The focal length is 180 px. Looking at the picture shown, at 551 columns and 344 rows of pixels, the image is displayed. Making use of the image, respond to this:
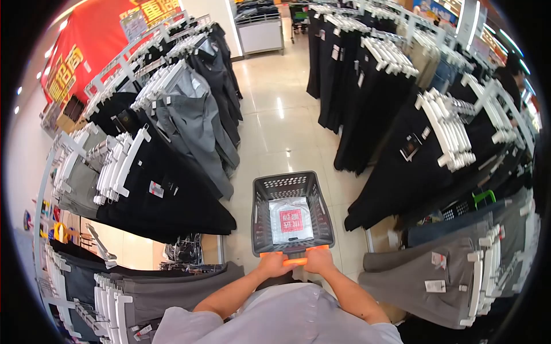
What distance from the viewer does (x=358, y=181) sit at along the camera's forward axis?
1.502 meters

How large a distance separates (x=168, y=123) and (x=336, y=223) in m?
1.370

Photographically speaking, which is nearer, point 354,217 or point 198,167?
point 198,167

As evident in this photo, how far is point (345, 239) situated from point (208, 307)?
1215mm

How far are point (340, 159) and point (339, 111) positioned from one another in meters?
0.499

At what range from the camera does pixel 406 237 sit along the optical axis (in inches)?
43.28

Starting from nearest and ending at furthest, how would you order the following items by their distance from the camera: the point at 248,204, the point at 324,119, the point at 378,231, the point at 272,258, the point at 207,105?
1. the point at 272,258
2. the point at 207,105
3. the point at 378,231
4. the point at 248,204
5. the point at 324,119

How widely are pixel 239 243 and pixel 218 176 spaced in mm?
600

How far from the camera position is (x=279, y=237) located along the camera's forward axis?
128.5 centimetres

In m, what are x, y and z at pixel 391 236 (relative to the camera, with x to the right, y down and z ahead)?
(0.968, 0.540, 1.191)

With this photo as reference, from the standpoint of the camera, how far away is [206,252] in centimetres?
129.0

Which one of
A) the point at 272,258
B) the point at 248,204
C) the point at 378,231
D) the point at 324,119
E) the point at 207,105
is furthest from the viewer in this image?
the point at 324,119

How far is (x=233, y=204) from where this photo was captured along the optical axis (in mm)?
1553

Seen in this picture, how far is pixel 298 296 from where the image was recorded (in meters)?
0.348

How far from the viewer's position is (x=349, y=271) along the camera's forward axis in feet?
3.932

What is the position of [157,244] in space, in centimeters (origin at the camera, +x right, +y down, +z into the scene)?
(-113.5, 68.9, 129.8)

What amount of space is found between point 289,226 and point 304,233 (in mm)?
135

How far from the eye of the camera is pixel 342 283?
36.5 cm

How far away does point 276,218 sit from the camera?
135.2 centimetres

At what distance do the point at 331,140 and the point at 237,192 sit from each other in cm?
105.8

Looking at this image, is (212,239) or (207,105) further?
(212,239)

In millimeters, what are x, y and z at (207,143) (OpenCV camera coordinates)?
(-402, -173, 958)

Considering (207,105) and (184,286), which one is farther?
(207,105)
